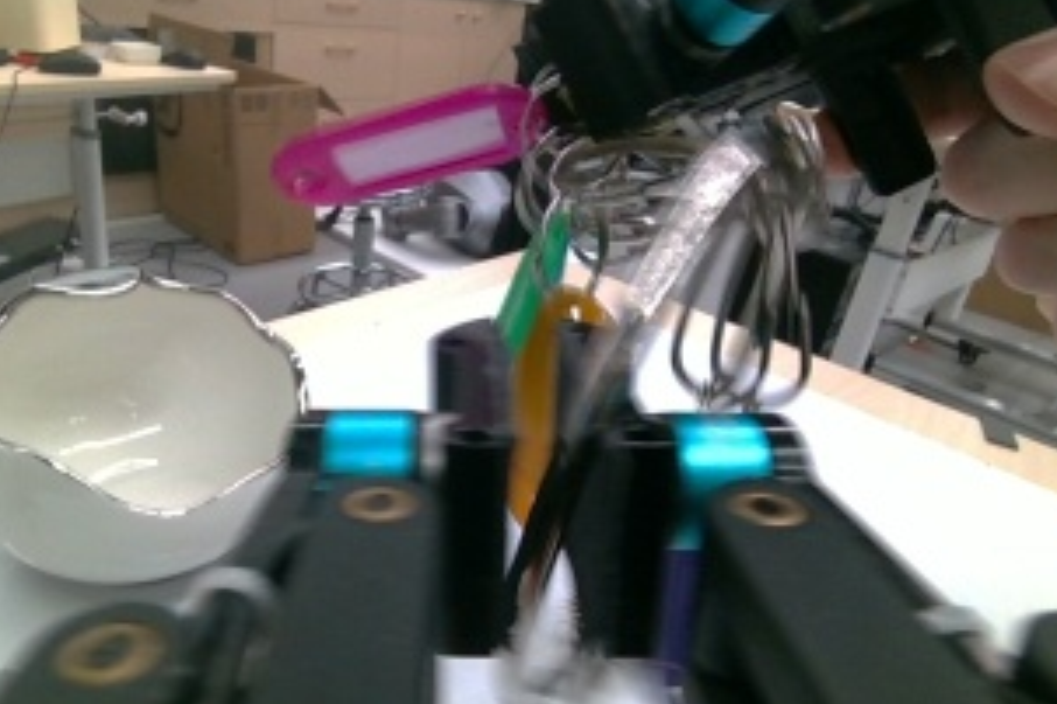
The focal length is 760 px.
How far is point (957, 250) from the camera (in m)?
2.091
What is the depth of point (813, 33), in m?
0.136
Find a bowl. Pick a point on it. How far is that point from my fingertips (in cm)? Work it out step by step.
Where the fingertips would meet: pixel (516, 400), depth ≈ 11.4 cm
Bowl: pixel (127, 394), depth ≈ 34.7 cm
Ahead = object depth - fingertip depth = 34.7 - 11.4 = 23.3 cm
Right of the fingertips ≈ -15.8 cm
Down from the fingertips ≈ 1.3 cm
Straight-line distance = sqrt(ahead^2 + right^2 + down^2) = sqrt(23.3^2 + (-15.8)^2 + 1.3^2) = 28.2 cm
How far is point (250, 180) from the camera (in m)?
2.266
